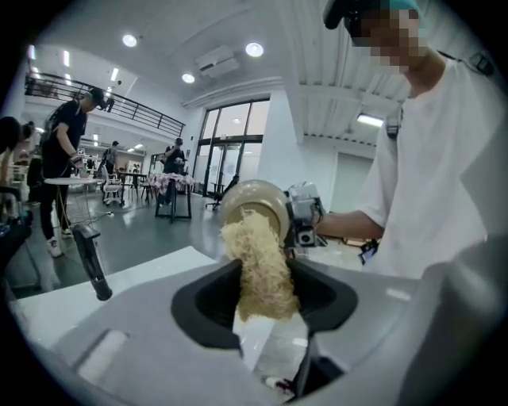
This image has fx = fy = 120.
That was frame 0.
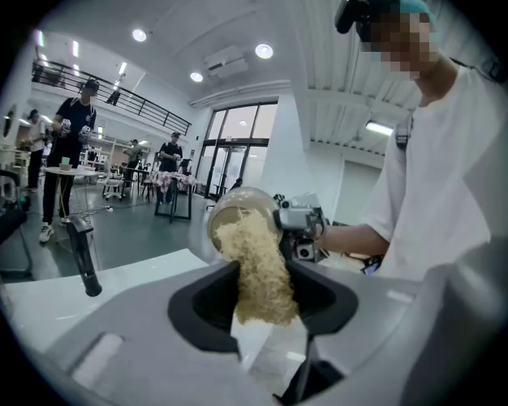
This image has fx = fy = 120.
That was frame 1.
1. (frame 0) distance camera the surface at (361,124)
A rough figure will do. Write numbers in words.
seven feet
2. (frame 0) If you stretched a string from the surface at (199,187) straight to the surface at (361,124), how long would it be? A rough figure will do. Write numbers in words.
twenty-one feet
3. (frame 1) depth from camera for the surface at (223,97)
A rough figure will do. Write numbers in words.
fourteen feet
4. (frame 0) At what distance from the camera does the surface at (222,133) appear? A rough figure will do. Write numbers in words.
sixteen feet
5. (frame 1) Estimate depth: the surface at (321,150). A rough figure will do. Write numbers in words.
eleven feet
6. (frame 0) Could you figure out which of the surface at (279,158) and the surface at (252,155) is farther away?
the surface at (252,155)
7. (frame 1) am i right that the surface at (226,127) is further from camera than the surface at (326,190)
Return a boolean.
true
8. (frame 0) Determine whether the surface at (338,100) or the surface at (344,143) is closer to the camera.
the surface at (338,100)
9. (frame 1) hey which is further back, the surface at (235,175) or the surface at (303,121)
the surface at (235,175)
